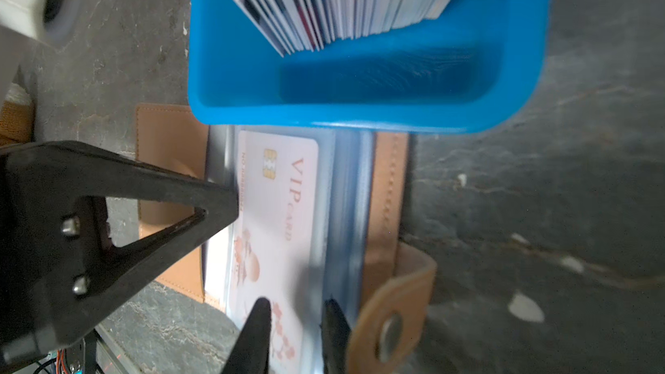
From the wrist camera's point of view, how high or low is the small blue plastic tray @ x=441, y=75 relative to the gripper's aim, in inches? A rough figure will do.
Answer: up 3 inches
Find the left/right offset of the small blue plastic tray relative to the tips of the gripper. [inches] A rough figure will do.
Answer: right 2 inches
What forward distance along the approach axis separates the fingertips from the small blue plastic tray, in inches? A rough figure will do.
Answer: 1 inch
